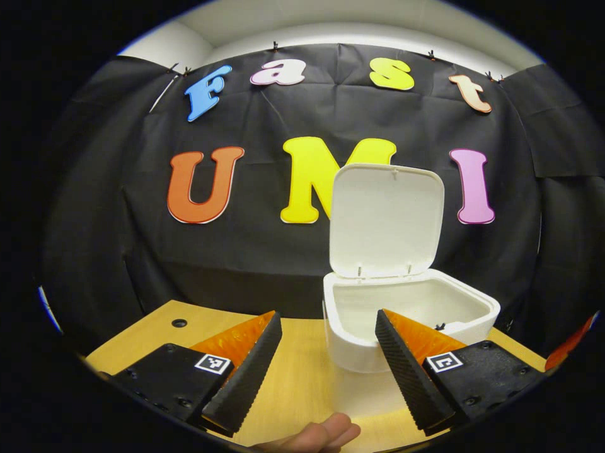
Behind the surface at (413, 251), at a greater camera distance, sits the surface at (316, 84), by 10.7 inches.
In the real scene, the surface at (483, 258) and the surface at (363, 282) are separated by 20.5 inches, point to point.
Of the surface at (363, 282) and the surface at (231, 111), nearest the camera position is the surface at (363, 282).
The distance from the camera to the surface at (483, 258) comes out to 17.9 inches.
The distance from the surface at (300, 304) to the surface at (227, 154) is 23.1 inches.
